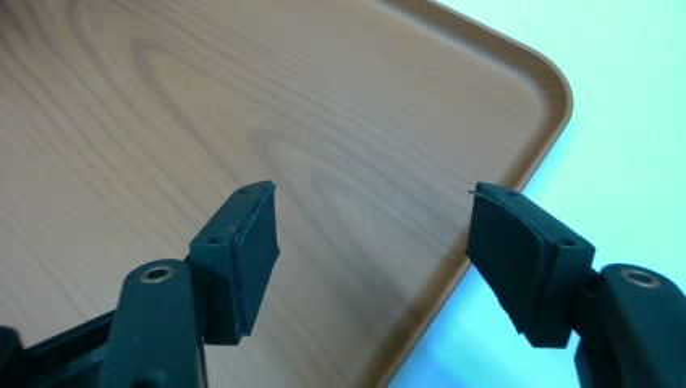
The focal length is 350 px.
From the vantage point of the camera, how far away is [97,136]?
0.172 m

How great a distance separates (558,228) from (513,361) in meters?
0.079

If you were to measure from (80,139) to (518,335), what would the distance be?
0.216 metres

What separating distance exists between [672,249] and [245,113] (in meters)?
0.201

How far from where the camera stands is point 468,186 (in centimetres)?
15.8

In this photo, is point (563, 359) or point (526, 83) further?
point (526, 83)

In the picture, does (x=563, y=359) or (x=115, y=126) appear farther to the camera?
(x=115, y=126)

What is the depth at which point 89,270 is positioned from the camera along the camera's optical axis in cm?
14.5

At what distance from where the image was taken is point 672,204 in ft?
0.510

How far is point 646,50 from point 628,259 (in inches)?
4.96

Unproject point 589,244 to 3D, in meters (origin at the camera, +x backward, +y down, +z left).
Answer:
(-0.069, 0.010, -0.049)

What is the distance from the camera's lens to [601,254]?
147mm

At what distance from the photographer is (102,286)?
0.142 m

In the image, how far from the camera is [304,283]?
0.141 metres

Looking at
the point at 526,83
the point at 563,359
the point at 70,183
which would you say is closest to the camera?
the point at 563,359

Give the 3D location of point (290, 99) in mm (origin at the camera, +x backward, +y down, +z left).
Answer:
(-180, -48, 27)

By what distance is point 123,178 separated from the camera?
0.163 meters

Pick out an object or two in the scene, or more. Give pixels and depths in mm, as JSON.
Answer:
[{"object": "tray", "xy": [162, 122], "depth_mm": 176}]
